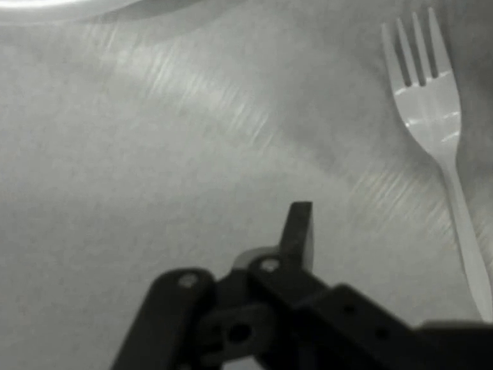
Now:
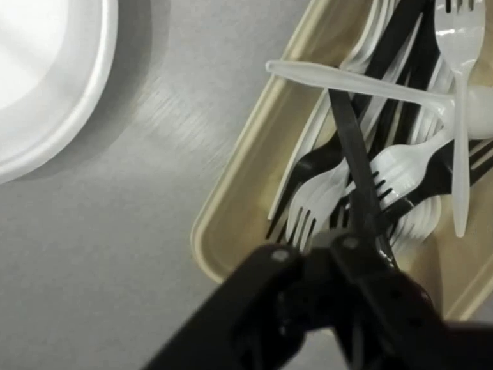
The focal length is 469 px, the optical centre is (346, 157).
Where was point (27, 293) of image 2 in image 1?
[240, 194]
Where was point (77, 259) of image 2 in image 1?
[308, 117]
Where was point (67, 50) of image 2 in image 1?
out of view
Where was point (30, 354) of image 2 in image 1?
hidden
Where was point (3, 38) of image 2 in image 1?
out of view
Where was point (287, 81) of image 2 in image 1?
out of view
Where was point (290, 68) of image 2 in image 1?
out of view
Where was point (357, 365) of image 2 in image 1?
on the gripper
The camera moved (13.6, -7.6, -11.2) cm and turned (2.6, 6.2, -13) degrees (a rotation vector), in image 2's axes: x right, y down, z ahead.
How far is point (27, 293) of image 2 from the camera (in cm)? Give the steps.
Match in image 1: (240, 194)
Lens distortion: small
Without the rotation = (240, 194) rotated by (-2.6, -6.2, 13) degrees = (177, 185)
Shift in x = 177 − 27 = 150 px
Pixels from centre = 177 − 346 = -169 px
Depth = (focal length × move right − pixels from centre × move ahead) / shift = (469 × 13.6 − (-169) × (-11.2)) / 150 = (6378.4 − 1892.8) / 150 = 4485.6 / 150 = 29.9 cm
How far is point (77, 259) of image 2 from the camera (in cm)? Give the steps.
Match in image 1: (308, 117)
Lens distortion: small
Without the rotation = (308, 117) rotated by (-2.6, -6.2, 13) degrees = (265, 124)
Shift in x = 265 − 77 = 188 px
Pixels from centre = 265 − 346 = -81 px
Depth = (focal length × move right − pixels from centre × move ahead) / shift = (469 × 13.6 − (-81) × (-11.2)) / 188 = (6378.4 − 907.2) / 188 = 5471.2 / 188 = 29.1 cm
